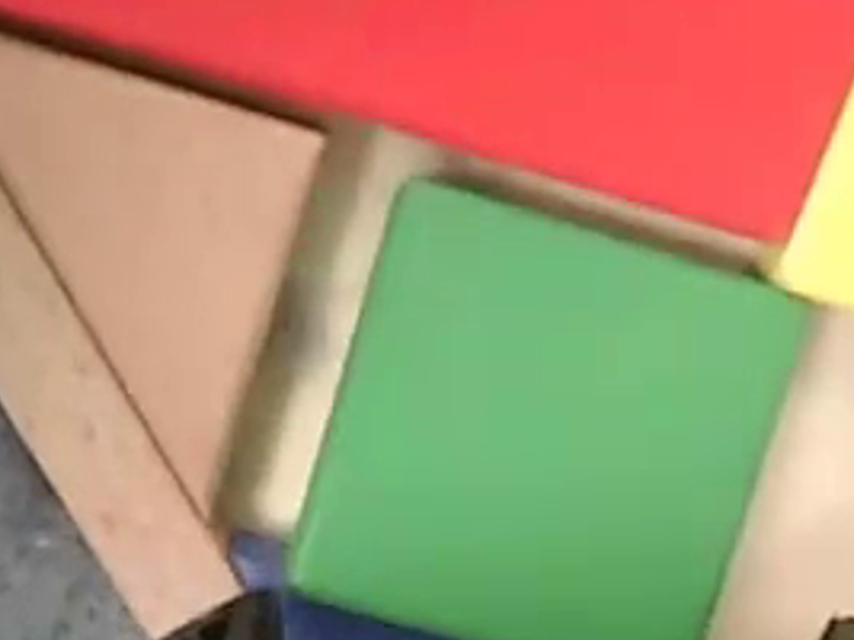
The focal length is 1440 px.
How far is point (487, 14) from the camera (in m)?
0.115
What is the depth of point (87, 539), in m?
0.127
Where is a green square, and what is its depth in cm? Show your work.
Pixel: (558, 401)
Opposite edges: (344, 380), (746, 501)
Span in pixels = √((746 - 344)² + (501 - 380)²) = 420 px
Real span ≈ 3.6 cm
Depth = focal length × real span / span in pixels = 1440 × 3.6 / 420 = 12.3 cm
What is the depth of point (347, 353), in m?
0.129
